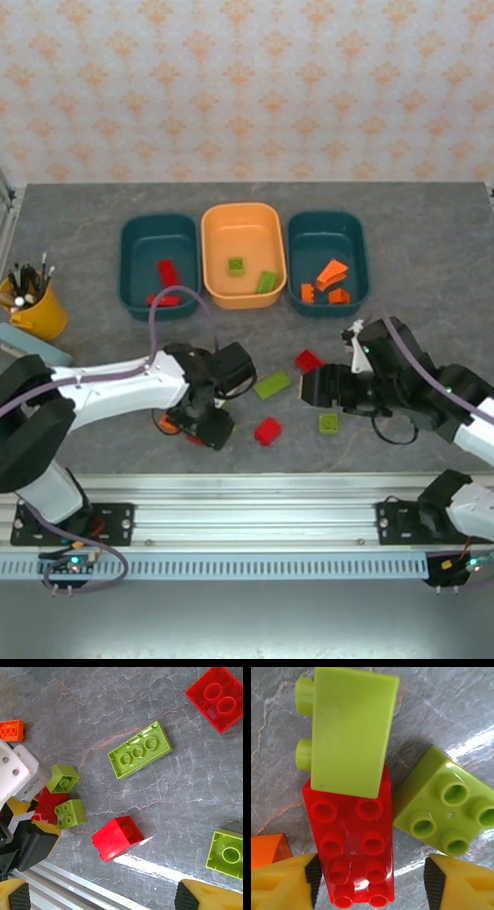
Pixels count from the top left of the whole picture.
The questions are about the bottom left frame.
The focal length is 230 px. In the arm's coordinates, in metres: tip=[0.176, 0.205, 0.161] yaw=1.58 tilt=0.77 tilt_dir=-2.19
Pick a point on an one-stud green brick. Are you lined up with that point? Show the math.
One-stud green brick: at (234, 854)
Where the gripper would land if it went straight down: (200, 838)
Gap right in the picture ≈ 0.031 m
Gap up in the picture ≈ -0.006 m
Picture right, in the arm's axes = (cos(yaw), sin(yaw)) = (cos(1.58), sin(1.58)) = (-0.009, 1.000)
Picture up, in the arm's axes = (-sin(yaw), cos(yaw)) = (-1.000, -0.009)
Move = gap right × picture right + gap up × picture up = 0.031 × (-0.009, 1.000) + (-0.006) × (-1.000, -0.009) = (0.006, 0.031) m
Target = tip + move = (0.176, 0.205) + (0.006, 0.031) = (0.182, 0.236) m
Length of the move = √(0.006² + 0.031²) = 0.032 m
Lined up (within 0.02 m)? 0.032 ≥ 0.02, so no
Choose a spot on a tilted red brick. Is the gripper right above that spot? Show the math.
Tilted red brick: at (116, 837)
Where the gripper would land if it went straight down: (200, 838)
Gap right in the picture ≈ -0.070 m
Gap up in the picture ≈ -0.001 m
Picture right, in the arm's axes = (cos(yaw), sin(yaw)) = (cos(1.58), sin(1.58)) = (-0.009, 1.000)
Picture up, in the arm's axes = (-sin(yaw), cos(yaw)) = (-1.000, -0.009)
Move = gap right × picture right + gap up × picture up = -0.070 × (-0.009, 1.000) + (-0.001) × (-1.000, -0.009) = (0.002, -0.070) m
Target = tip + move = (0.176, 0.205) + (0.002, -0.070) = (0.178, 0.135) m
Length of the move = √(0.002² + (-0.070)²) = 0.070 m
Lined up (within 0.02 m)? 0.070 ≥ 0.02, so no
